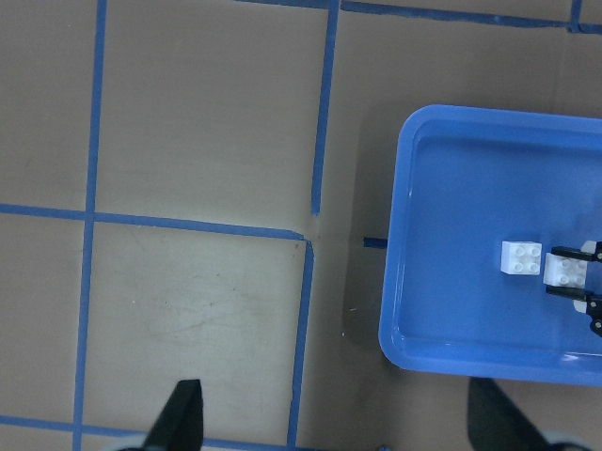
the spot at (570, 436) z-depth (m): 0.476
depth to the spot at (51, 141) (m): 0.468
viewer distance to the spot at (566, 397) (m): 0.473
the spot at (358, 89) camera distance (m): 0.457
